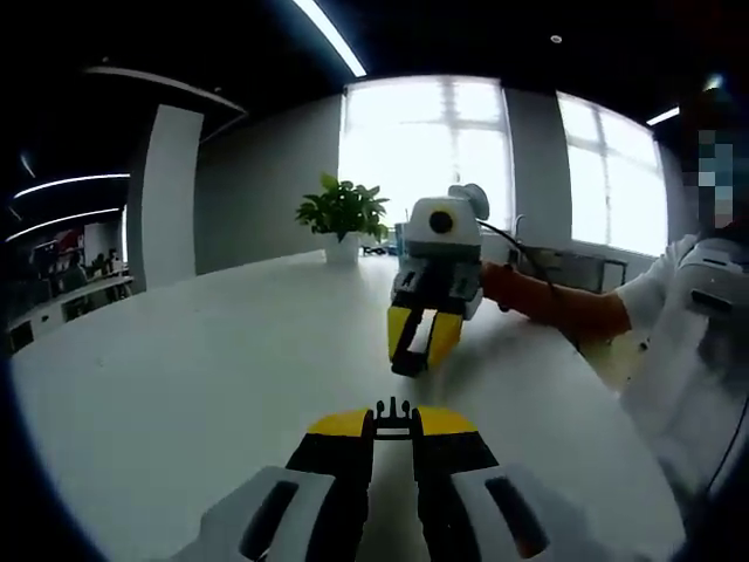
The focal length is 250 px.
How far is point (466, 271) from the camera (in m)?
0.240
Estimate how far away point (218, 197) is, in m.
2.638
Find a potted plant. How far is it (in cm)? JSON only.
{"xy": [346, 210], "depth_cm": 86.7}
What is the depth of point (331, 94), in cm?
206.8
